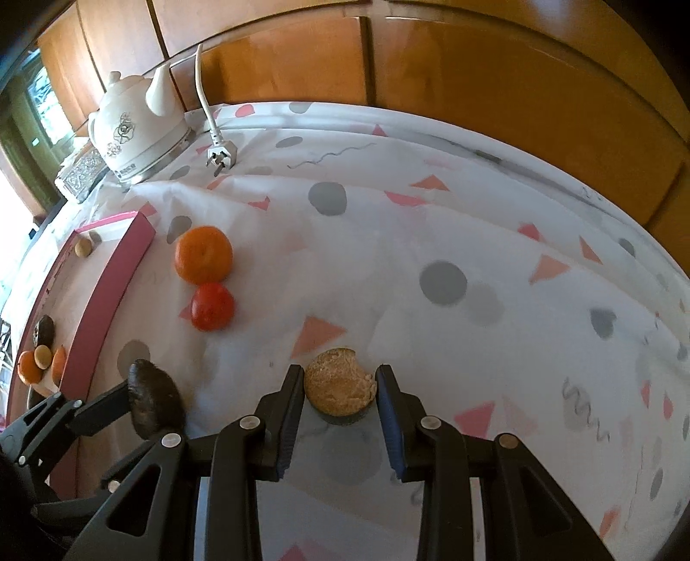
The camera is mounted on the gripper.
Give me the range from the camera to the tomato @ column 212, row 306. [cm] The tomato @ column 212, row 306 lies at roughly 13.8 centimetres from the camera.
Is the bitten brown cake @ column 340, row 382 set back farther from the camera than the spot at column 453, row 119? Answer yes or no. no
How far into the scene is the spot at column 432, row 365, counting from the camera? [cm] The z-distance from the camera to the spot at column 432, row 365 is 13.4 centimetres.
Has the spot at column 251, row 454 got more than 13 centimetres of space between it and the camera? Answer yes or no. no
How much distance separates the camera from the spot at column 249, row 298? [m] The distance between the lens and the spot at column 249, row 298 is 0.162 metres.
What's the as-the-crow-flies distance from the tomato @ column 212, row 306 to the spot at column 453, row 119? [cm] Straight-line distance, the tomato @ column 212, row 306 to the spot at column 453, row 119: 28.9 centimetres.
